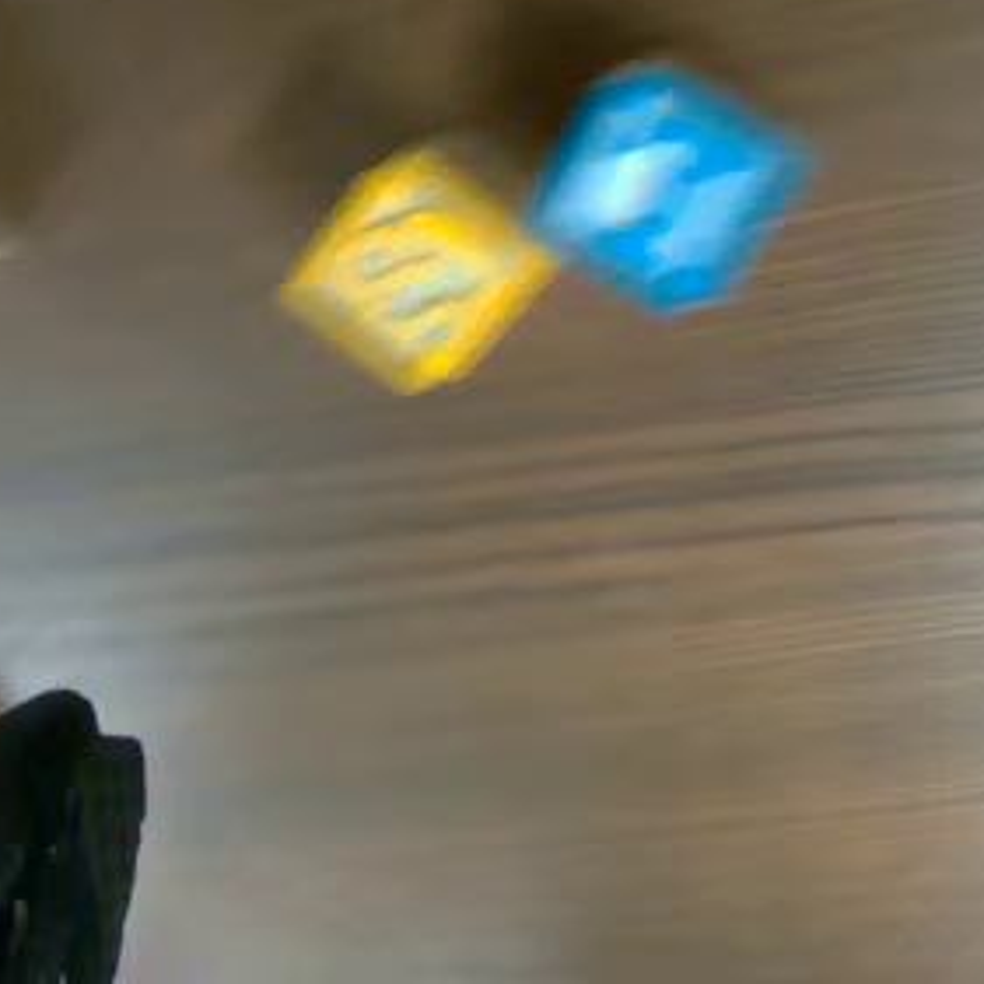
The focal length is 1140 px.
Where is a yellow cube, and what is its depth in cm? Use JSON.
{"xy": [418, 271], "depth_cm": 19.8}
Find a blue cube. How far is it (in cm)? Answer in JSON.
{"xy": [677, 176], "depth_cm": 18.6}
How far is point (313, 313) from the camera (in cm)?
23.3
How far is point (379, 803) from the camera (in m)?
0.28
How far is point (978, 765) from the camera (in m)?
0.26
